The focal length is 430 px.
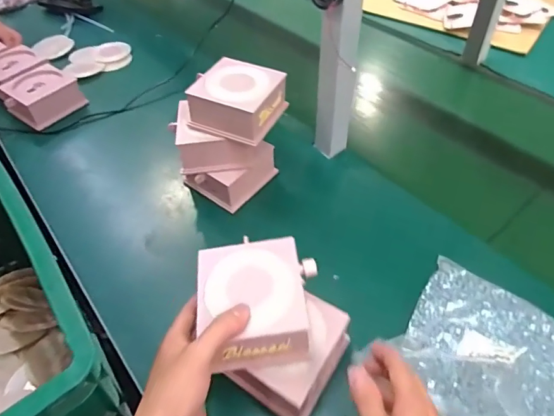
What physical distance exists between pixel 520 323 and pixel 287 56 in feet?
2.486

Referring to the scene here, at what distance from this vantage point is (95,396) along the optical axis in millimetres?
426

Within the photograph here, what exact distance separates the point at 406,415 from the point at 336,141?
42.7 cm

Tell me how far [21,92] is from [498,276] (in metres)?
0.860

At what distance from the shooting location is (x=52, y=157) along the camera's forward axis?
759mm

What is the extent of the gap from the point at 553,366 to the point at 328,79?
42.0 cm

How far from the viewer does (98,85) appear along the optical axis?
2.850ft

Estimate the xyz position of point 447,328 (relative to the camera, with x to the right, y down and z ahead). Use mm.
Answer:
(182, 125, 483)

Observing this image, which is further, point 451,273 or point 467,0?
point 467,0

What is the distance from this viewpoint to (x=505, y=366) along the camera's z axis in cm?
45.4

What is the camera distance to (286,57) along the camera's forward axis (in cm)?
100.6

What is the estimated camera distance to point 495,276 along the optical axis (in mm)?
632

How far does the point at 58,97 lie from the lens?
2.515 feet

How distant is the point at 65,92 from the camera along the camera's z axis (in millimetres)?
771

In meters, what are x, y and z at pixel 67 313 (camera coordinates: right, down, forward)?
(-0.177, 0.086, 0.379)

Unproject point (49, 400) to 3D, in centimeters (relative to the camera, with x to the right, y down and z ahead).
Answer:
(-16.7, 13.7, 33.8)

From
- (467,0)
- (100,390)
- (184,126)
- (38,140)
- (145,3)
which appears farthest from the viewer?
(145,3)

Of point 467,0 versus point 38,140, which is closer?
point 38,140

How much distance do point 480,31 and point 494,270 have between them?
0.495 meters

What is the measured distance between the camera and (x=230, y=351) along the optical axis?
0.423 meters

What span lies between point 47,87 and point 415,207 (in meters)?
0.714

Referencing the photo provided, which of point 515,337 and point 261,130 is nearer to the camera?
point 515,337

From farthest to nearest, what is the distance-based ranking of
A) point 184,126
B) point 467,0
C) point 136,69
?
point 467,0, point 136,69, point 184,126
